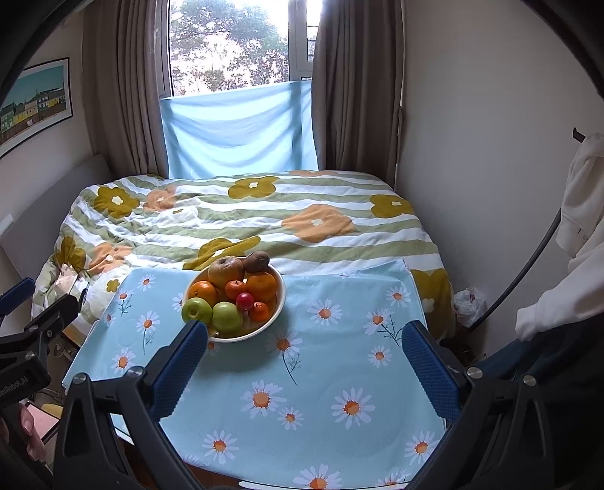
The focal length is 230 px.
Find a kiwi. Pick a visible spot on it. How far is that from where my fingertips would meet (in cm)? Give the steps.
Where the fingertips would meet: pixel (304, 321), depth ≈ 12.9 cm
Kiwi: pixel (256, 262), depth ≈ 41.5 cm
Ahead = object depth - fingertip depth = 41.5 - 12.9 = 28.6 cm
Right of the fingertips ≈ -8.5 cm
Down from the fingertips ≈ -2.7 cm
Total distance = √(ahead² + right² + down²) = √(28.6² + (-8.5)² + (-2.7)²) = 30.0 cm
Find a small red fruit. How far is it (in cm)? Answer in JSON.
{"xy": [244, 302], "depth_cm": 37.1}
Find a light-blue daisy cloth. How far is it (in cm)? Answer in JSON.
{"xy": [317, 402], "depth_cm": 29.2}
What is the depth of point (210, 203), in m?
1.08
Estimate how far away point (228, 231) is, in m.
0.92
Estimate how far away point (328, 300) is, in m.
0.43
